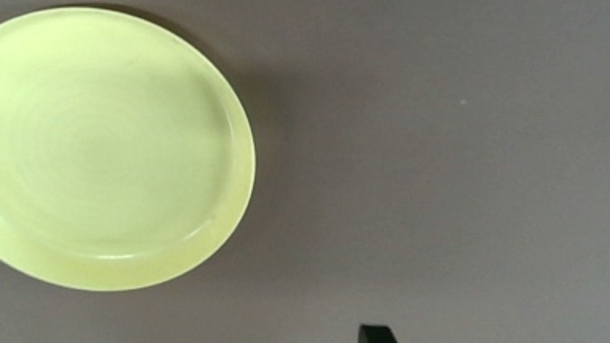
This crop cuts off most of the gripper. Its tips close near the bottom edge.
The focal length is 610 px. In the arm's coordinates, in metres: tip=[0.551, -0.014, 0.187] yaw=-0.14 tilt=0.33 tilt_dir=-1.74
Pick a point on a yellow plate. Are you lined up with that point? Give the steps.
Yellow plate: pixel (90, 150)
Spot straight below the gripper: (202, 74)
Gap right in the picture ≈ -0.067 m
Gap up in the picture ≈ -0.050 m
Picture right, in the arm's axes = (cos(yaw), sin(yaw)) = (cos(-0.14), sin(-0.14)) = (0.990, -0.140)
Picture up, in the arm's axes = (-sin(yaw), cos(yaw)) = (0.140, 0.990)
Move = gap right × picture right + gap up × picture up = -0.067 × (0.990, -0.140) + (-0.050) × (0.140, 0.990) = (-0.073, -0.040) m
Goal = tip + move = (0.551, -0.014) + (-0.073, -0.040) = (0.478, -0.054) m
Length of the move = √((-0.073)² + (-0.040)²) = 0.083 m
Lined up (within 0.02 m)? 0.083 ≥ 0.02, so no
